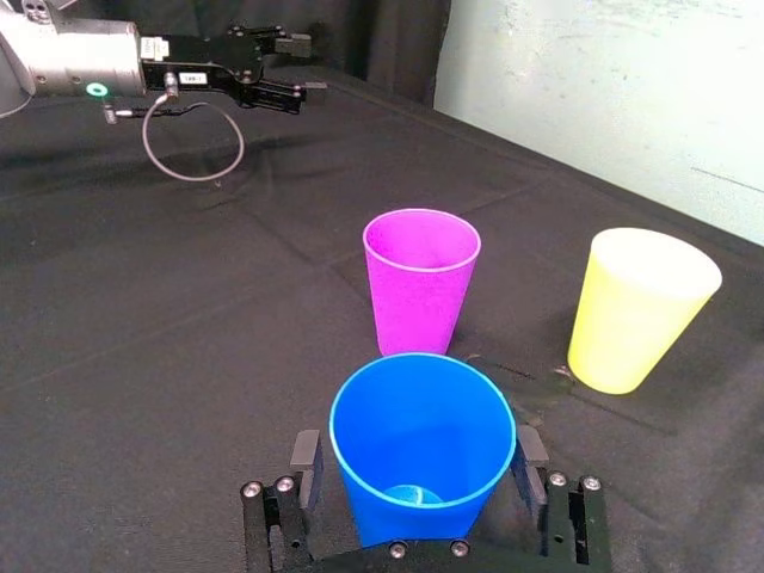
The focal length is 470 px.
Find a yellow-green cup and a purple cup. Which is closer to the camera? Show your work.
Yellow-green cup: at (624, 313), depth ≈ 23.5 cm
Purple cup: at (423, 251), depth ≈ 29.2 cm
Comparison: 23.5 < 29.2
Closer: yellow-green cup
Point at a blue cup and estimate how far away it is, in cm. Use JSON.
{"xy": [423, 426], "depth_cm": 18.9}
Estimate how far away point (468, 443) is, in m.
0.182
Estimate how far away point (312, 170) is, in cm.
51.4
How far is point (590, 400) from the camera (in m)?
0.274
